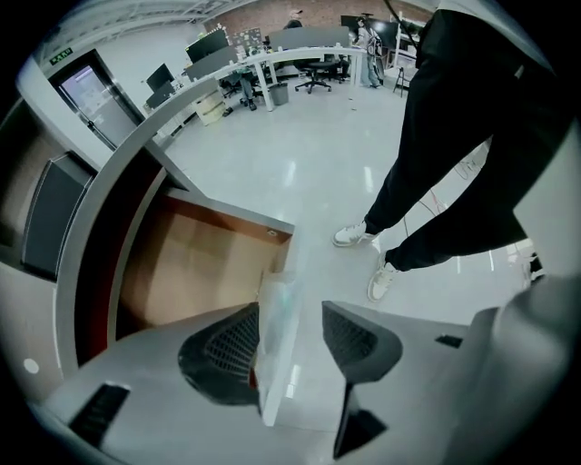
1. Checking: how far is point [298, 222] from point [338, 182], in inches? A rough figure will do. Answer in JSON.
{"estimate_in": 17}
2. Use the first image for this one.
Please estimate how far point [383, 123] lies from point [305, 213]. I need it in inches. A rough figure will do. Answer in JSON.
{"estimate_in": 62}
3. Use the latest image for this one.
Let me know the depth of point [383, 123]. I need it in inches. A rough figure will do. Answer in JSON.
{"estimate_in": 46}
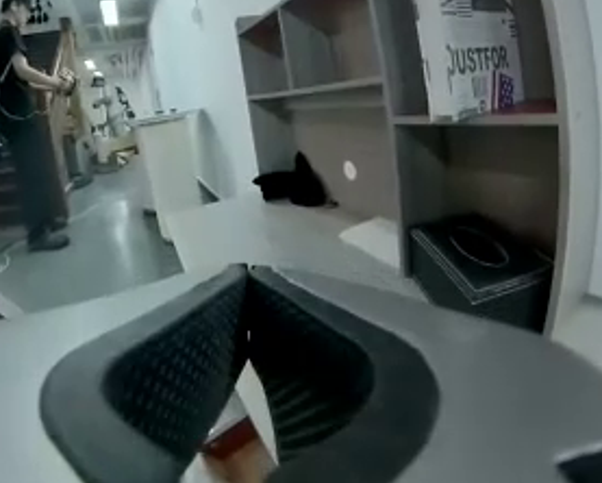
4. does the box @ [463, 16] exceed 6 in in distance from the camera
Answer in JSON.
{"estimate": true}
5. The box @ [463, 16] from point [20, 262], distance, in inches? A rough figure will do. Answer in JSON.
{"estimate_in": 100}
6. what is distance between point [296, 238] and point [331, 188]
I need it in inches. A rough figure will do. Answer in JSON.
{"estimate_in": 10}
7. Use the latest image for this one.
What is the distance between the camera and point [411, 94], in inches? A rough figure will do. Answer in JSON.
{"estimate_in": 19}
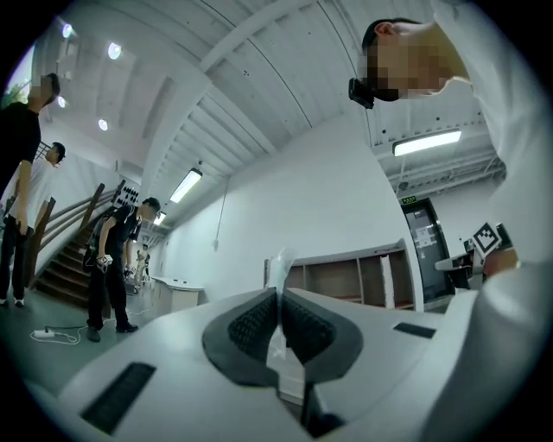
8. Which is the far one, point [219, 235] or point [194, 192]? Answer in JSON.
{"estimate": "point [194, 192]"}
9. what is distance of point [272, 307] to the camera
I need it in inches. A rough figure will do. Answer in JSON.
{"estimate_in": 4}
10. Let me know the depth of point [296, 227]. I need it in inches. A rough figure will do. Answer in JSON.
{"estimate_in": 42}
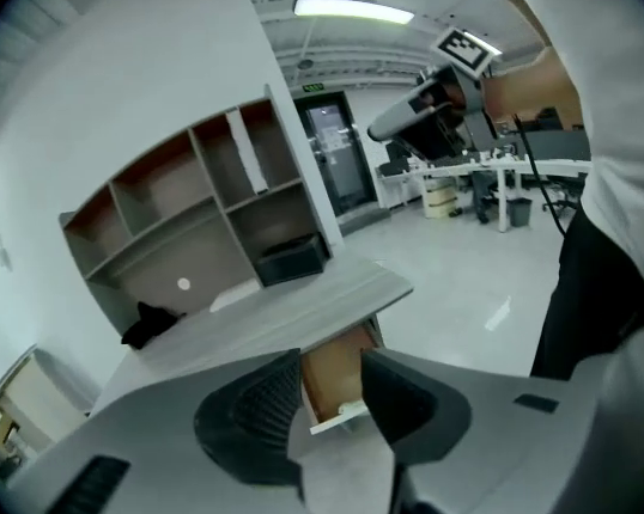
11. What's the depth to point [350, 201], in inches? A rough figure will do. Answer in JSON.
{"estimate_in": 133}
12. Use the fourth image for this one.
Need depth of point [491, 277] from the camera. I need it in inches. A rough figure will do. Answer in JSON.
{"estimate_in": 41}
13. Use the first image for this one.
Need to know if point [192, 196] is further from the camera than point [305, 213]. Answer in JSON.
{"estimate": false}
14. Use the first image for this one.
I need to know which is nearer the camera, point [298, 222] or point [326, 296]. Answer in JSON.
{"estimate": "point [326, 296]"}
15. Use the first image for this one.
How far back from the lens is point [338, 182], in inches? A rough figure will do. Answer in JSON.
{"estimate_in": 36}
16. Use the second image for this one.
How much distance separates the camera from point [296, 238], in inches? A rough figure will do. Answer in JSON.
{"estimate_in": 32}
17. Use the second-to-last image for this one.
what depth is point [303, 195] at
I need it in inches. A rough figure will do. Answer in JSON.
{"estimate_in": 45}
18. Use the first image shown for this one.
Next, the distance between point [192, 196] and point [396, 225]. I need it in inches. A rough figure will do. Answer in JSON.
{"estimate_in": 40}
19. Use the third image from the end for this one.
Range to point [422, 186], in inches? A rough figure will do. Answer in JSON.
{"estimate_in": 22}
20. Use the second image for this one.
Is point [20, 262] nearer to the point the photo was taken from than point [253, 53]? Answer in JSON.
{"estimate": false}
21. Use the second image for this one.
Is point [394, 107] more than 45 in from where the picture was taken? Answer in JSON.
{"estimate": false}
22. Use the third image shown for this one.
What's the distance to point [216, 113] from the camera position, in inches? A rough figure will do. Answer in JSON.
{"estimate_in": 49}
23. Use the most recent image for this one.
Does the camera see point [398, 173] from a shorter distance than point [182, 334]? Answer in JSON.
{"estimate": false}
